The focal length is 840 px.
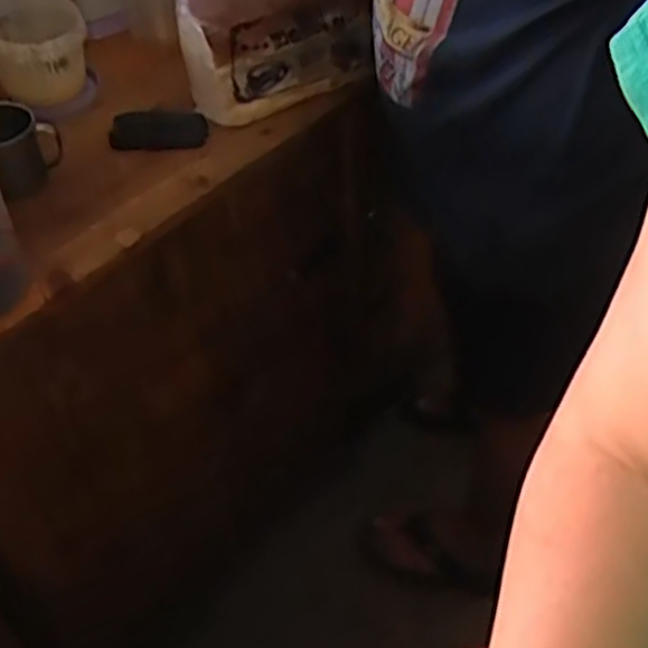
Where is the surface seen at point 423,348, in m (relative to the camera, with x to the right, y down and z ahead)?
(0.185, 0.046, 1.568)

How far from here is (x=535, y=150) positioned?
0.782 metres

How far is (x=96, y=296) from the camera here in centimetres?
88.4

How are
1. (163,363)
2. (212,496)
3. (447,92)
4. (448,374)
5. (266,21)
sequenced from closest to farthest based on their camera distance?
(447,92), (266,21), (163,363), (212,496), (448,374)

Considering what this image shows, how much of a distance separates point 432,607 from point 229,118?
2.970 ft

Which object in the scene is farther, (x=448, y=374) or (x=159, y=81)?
(x=448, y=374)

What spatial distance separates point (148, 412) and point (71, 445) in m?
0.118

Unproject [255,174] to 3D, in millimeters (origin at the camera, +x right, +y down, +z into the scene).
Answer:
(-82, -179, 1000)

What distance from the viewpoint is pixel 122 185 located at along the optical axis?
3.064ft

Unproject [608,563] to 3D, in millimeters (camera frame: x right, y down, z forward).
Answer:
(133, 112, 397)

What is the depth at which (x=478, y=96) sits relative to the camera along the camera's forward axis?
2.548ft

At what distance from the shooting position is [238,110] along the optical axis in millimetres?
1010

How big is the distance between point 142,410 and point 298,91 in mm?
451

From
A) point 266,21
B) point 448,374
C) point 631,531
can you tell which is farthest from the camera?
point 448,374

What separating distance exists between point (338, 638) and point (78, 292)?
0.853 meters

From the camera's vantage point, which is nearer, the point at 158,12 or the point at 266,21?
the point at 266,21

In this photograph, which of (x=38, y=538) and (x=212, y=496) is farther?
(x=212, y=496)

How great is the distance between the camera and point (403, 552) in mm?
1518

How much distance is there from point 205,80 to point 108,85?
0.170 metres

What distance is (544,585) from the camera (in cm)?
40.3

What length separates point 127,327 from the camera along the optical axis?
0.959m

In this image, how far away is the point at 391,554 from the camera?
1.523 meters

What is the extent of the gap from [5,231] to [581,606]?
61.5cm
